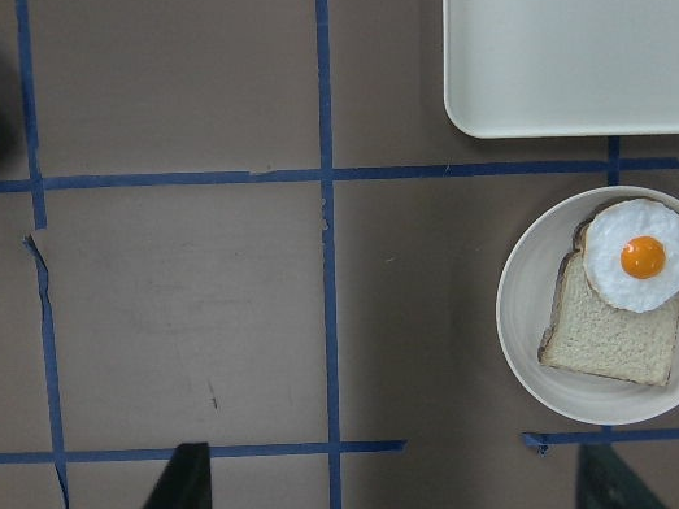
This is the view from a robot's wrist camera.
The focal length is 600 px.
Query: Less than 25 centimetres between the lens and point (x=556, y=170)? True or false?
Result: false
Query: Please tell me the depth of point (x=13, y=164) as seen from the camera.
Result: Point (x=13, y=164) has a depth from the camera of 50.4 centimetres.
Query: How far does point (x=449, y=29) lie from the point of view of this shot?
Result: In camera coordinates, point (x=449, y=29) has a depth of 48.7 centimetres.
Query: Measure point (x=449, y=29) to point (x=396, y=292), straight line.
Result: Between point (x=449, y=29) and point (x=396, y=292), the distance is 22.4 centimetres.
